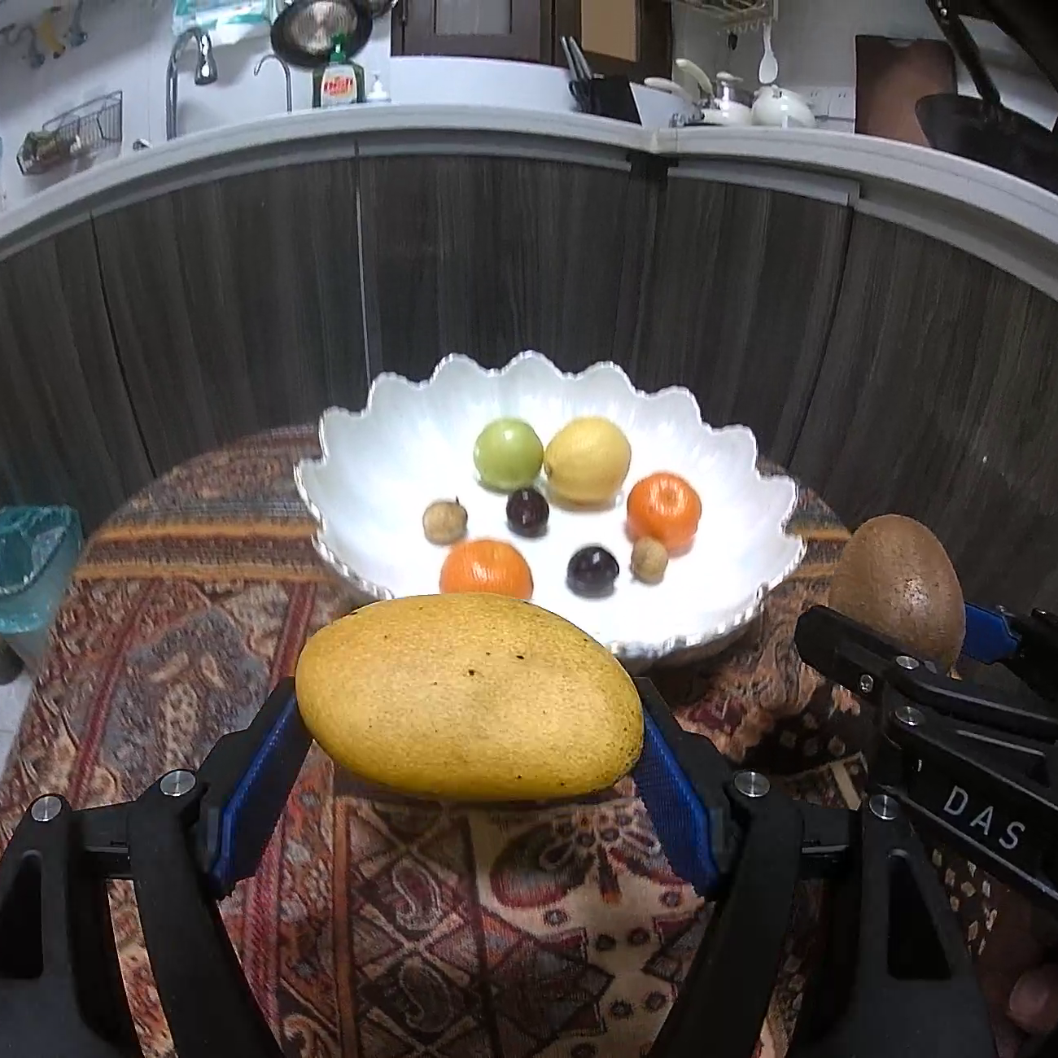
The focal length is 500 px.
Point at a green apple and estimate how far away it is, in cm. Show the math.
Pixel: (509, 452)
Edges: (474, 464), (542, 445)
Span in the image = sqrt((542 - 474)^2 + (464 - 445)^2) = 71 px
Physical span: about 4.6 cm
Depth = focal length * physical span / span in the image = 500 * 4.6 / 71 = 32.4 cm
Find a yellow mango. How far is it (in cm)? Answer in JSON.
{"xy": [470, 695], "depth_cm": 9.3}
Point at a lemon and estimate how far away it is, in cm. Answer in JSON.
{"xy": [585, 458], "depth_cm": 30.2}
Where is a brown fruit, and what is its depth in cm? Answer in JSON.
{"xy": [896, 587], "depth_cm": 10.8}
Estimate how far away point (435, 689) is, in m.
0.094
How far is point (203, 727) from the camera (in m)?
0.204
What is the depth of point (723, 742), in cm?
20.3
